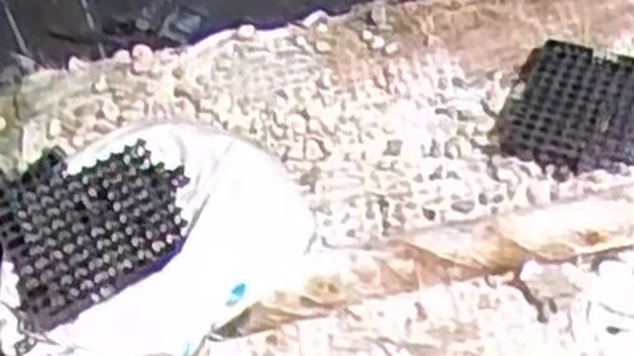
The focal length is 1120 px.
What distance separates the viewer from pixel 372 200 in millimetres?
1783

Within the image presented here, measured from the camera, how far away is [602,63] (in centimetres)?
191.3

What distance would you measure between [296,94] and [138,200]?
38.8 cm

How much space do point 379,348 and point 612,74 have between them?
64.5 centimetres

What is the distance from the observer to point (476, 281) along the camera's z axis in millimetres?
1650

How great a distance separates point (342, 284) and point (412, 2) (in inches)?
23.53

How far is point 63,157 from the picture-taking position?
167.9cm

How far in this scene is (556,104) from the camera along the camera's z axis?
1.845 metres

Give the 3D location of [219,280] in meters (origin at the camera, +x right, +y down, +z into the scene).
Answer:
(-0.138, 0.145, 1.609)

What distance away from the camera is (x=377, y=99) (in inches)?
74.42

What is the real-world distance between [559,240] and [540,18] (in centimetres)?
47.2

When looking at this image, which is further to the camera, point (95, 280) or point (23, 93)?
point (23, 93)

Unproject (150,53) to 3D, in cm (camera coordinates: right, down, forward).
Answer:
(-28.4, -21.3, 192.4)

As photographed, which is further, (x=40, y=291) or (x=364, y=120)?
(x=364, y=120)

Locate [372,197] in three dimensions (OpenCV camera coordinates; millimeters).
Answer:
(89, 30, 1783)

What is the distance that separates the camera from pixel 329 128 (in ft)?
6.102

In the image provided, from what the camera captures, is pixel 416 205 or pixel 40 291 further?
pixel 416 205

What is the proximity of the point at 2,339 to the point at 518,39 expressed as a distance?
3.240 ft

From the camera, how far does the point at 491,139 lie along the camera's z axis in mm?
1828

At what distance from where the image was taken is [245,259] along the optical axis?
1.622 metres

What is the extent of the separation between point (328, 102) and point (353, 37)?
5.64 inches
